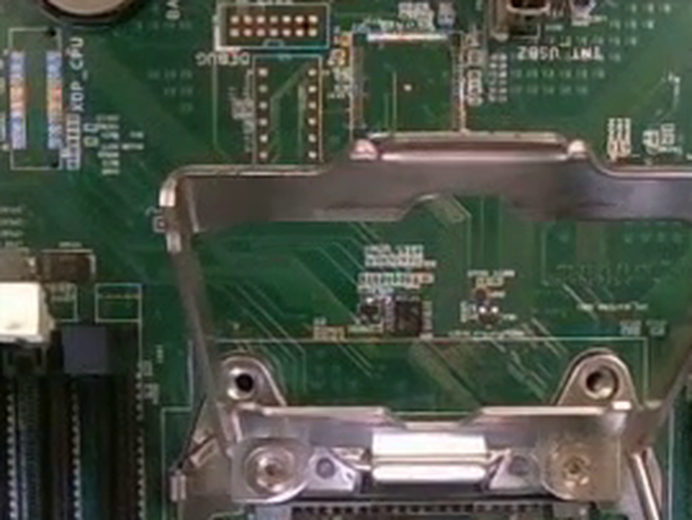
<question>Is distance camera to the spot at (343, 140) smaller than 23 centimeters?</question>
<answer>yep</answer>
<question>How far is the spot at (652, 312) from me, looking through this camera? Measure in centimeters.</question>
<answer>It's 15.9 centimeters away.</answer>
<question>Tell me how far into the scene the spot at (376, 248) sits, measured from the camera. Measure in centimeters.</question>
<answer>Roughly 15.9 centimeters.</answer>
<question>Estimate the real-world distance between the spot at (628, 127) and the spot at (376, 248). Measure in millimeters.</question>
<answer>The distance is about 43 millimeters.</answer>
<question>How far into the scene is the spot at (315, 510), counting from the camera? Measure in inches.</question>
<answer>Looks like 6.1 inches.</answer>
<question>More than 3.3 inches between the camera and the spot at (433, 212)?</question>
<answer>yep</answer>
